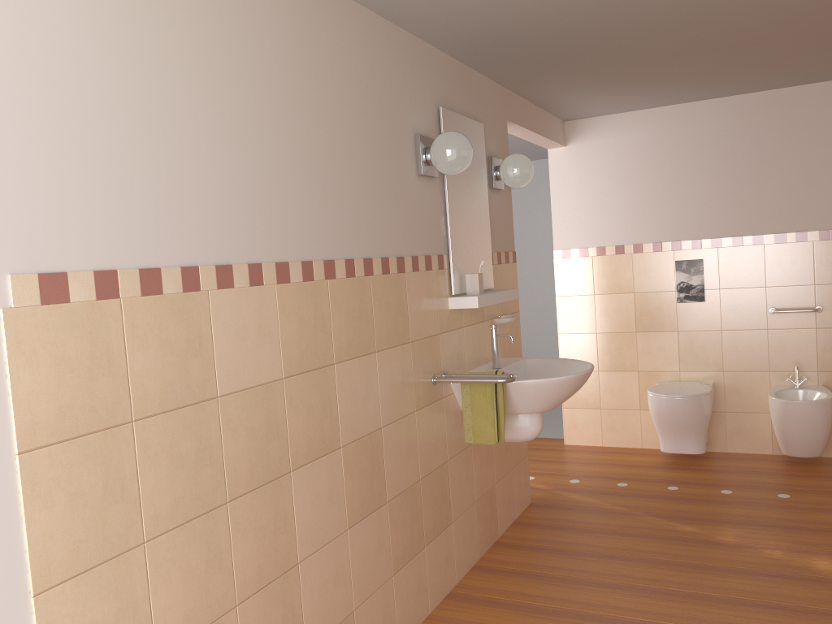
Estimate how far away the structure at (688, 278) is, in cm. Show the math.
Edges: (690, 259), (689, 302)
True size ≈ 27.7 cm
Size in the image = √((690 - 689)² + (302 - 259)²) = 43 px
Focal length ≈ 720 px
Distance = focal length · true size / size in the image = 720 · 27.7 / 43 = 463.8 cm
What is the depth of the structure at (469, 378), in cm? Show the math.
Edges: (432, 378), (516, 377)
True size ≈ 33.8 cm
Size in the image = √((516 - 432)² + (378 - 377)²) = 84 px
Distance = focal length · true size / size in the image = 720 · 33.8 / 84 = 289.7 cm
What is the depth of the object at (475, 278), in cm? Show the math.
Edges: (482, 260), (482, 293)
True size ≈ 14.5 cm
Size in the image = 293 - 260 = 33 px
Distance = focal length · true size / size in the image = 720 · 14.5 / 33 = 316.4 cm
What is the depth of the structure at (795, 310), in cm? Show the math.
Edges: (768, 310), (822, 309)
True size ≈ 33.4 cm
Size in the image = √((822 - 768)² + (310 - 309)²) = 54 px
Distance = focal length · true size / size in the image = 720 · 33.4 / 54 = 445.3 cm
